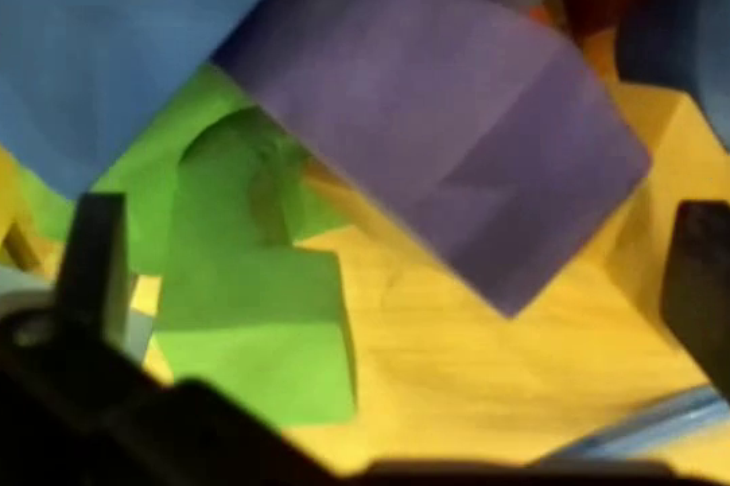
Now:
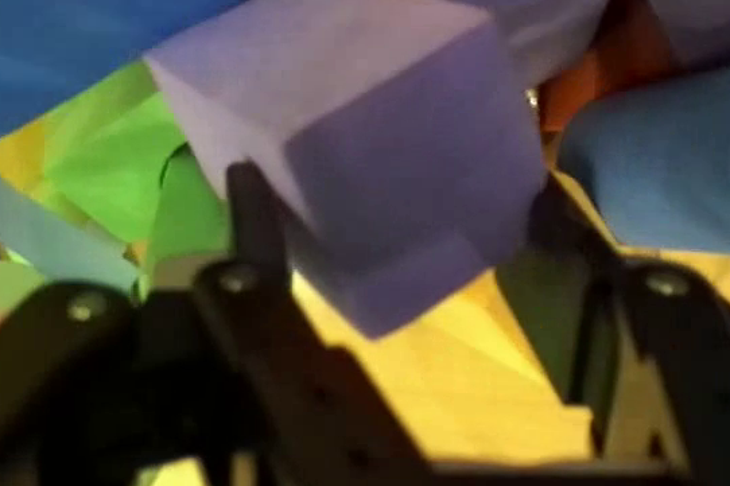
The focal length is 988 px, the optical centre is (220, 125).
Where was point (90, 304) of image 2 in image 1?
on the gripper
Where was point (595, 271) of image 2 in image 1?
on the gripper
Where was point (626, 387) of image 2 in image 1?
on the gripper
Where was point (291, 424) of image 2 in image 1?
on the gripper
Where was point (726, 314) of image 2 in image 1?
on the gripper
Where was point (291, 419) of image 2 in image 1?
on the gripper
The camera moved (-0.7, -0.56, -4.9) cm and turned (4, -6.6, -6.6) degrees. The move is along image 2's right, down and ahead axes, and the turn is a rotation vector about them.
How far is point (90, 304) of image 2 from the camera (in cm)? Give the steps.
In image 1: it moves with the camera, so can't triangulate
Depth by eye ≈ 11.5 cm
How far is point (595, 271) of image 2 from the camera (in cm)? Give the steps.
In image 1: it moves with the camera, so can't triangulate
Depth by eye ≈ 13.1 cm
